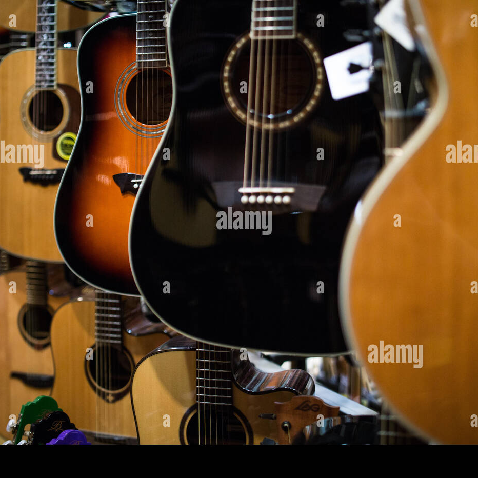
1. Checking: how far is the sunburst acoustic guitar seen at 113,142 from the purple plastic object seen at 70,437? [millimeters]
Straight line: 482 mm.
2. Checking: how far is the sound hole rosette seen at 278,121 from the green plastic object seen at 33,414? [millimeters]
Straight line: 628 mm.
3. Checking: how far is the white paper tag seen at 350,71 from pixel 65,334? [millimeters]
Straight line: 702 mm.
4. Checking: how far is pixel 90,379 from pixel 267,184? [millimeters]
Straight line: 525 mm.
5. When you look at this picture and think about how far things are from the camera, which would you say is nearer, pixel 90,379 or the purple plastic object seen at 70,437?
Pretty sure it's the purple plastic object seen at 70,437.
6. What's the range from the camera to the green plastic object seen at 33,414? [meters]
About 1.021 m from the camera.
